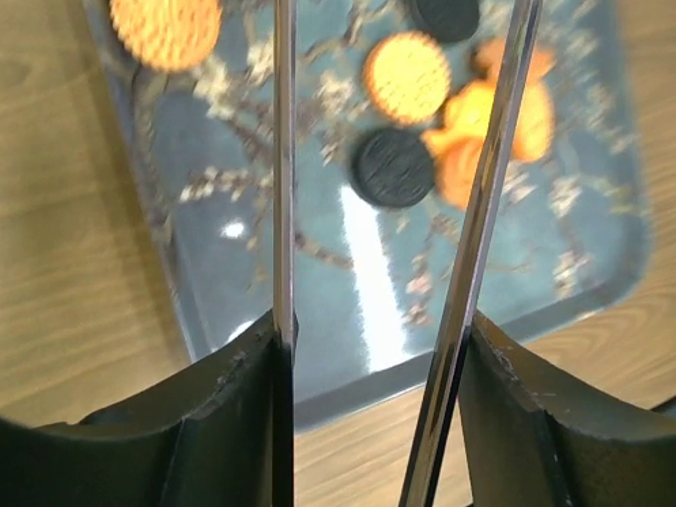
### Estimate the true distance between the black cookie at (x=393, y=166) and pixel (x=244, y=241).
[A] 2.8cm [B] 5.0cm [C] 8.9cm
C

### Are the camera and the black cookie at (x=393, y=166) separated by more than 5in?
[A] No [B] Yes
B

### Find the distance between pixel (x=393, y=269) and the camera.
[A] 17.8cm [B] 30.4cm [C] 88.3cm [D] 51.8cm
B

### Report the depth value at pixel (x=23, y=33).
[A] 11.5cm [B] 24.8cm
B

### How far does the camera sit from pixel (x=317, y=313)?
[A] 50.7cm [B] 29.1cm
B

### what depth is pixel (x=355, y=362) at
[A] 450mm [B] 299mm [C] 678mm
B

